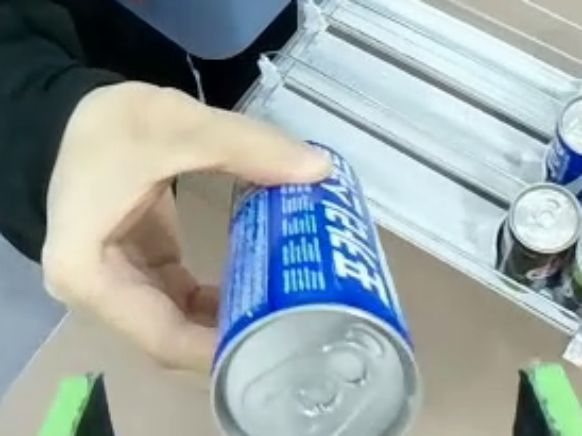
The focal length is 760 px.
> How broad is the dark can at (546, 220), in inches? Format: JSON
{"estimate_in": 1.9}
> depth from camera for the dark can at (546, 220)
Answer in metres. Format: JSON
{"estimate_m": 0.513}
